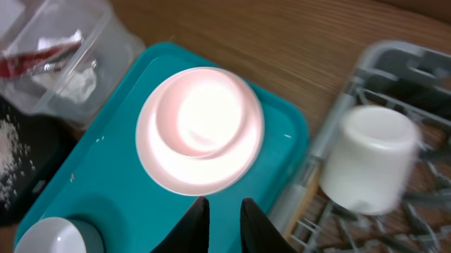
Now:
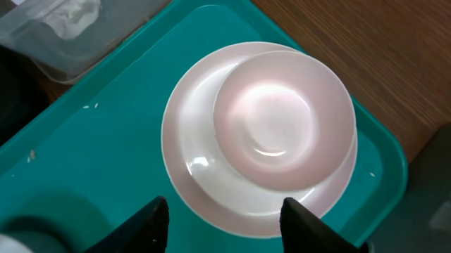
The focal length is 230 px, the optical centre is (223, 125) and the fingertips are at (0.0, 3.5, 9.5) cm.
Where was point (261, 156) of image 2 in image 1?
[204, 143]
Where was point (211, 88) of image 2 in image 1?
[155, 118]
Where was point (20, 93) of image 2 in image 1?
[60, 141]
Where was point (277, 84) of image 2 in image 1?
[194, 95]
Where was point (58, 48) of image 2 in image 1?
[78, 109]
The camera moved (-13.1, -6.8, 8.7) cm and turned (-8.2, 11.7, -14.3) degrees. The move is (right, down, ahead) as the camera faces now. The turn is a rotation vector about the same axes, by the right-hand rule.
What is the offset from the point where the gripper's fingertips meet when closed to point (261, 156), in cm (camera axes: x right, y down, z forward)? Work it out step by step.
Match in image 1: (204, 143)
Lens distortion: small
Corrected for the turn = (204, 143) rotated by (8.2, -11.7, 14.3) degrees = (156, 99)
Parallax in x = 156 − 261 = -105 px
Pixels from centre = 156 − 223 = -67 px
Depth = (focal length × move right − pixels from centre × move ahead) / parallax = (230 × (-13.1) − (-67) × 8.7) / (-105) = (-3013 − (-582.9)) / (-105) = -2430.1 / (-105) = 23.1 cm
Right of the camera = (x − centre x) × depth / focal length = (261 − 223) × 23.1 / 230 = 3.8 cm
Down from the camera = (y − centre y) × depth / focal length = (156 − 125) × 23.1 / 230 = 3.1 cm
From the fingertips = (right, down, depth) − fingertips = (3.8, 3.1, 23.1) − (0.0, 3.5, 9.5) = (3.8, -0.4, 13.6) cm
Between the fingers? no
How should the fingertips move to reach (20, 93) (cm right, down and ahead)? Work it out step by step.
Match in image 1: (60, 141)
Lens distortion: small
Corrected for the turn = (60, 141) rotated by (8.2, -11.7, 14.3) degrees = (-21, 52)
Parallax in x = -21 − 20 = -41 px
Pixels from centre = -21 − 223 = -244 px
Depth = (focal length × move right − pixels from centre × move ahead) / parallax = (230 × (-13.1) − (-244) × 8.7) / (-41) = (-3013 − (-2122.8)) / (-41) = -890.2 / (-41) = 21.7 cm
Right of the camera ≈ -19.5 cm
Down from the camera ≈ -3.0 cm
From the fingertips = (right, down, depth) − fingertips = (-19.5, -3.0, 21.7) − (0.0, 3.5, 9.5) = (-19.5, -6.5, 12.2) cm
Between the fingers? no
